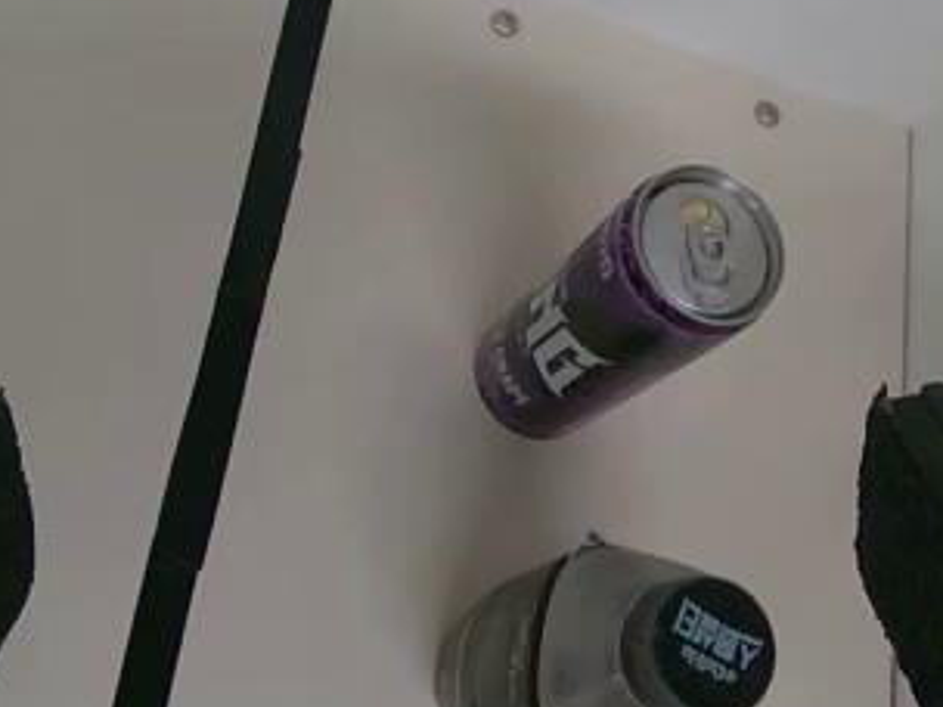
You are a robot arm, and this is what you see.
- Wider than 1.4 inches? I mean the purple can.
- Yes
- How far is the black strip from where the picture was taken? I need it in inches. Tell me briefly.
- Close to 18.2 inches.
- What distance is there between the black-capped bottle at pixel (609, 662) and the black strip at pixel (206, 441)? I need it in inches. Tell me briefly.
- Straight line: 7.7 inches.
